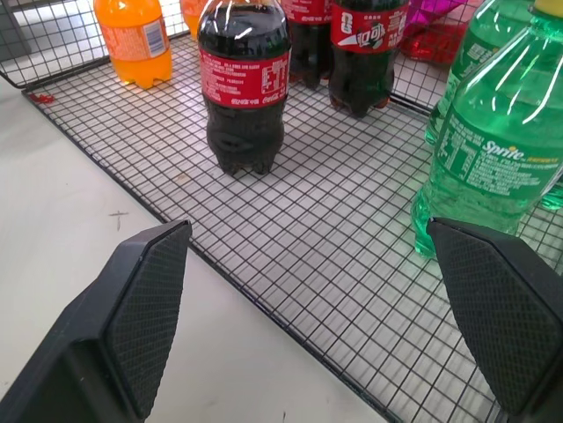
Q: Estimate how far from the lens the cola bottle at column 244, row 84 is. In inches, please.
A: 8.8 in
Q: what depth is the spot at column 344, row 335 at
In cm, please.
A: 19.7 cm
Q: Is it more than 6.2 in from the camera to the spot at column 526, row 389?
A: no
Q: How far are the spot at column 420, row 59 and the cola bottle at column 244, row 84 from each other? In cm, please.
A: 28.3 cm
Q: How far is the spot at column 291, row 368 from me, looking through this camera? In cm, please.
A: 18.4 cm
